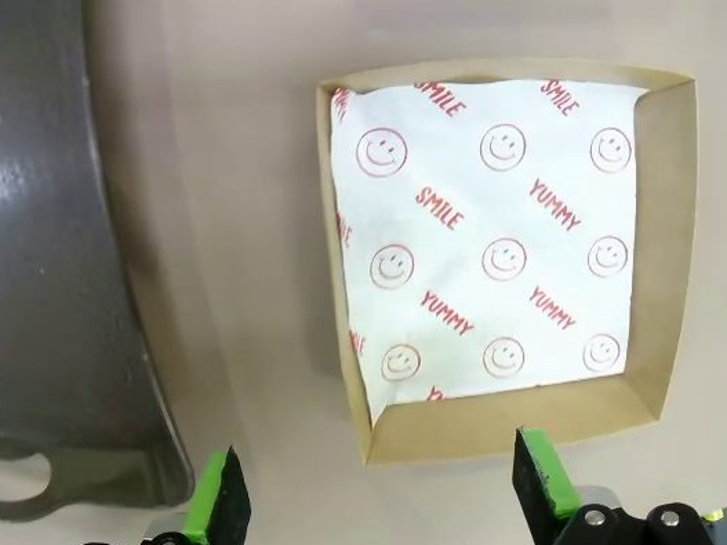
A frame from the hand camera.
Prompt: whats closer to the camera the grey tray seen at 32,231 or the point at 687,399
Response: grey tray seen at 32,231

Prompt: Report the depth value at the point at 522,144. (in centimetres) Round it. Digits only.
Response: 18

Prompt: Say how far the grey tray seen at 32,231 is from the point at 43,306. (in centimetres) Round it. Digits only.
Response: 4

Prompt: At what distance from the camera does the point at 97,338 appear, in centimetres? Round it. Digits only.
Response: 20

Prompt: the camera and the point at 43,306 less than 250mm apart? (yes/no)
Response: Yes.

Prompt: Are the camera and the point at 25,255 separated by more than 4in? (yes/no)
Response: Yes.

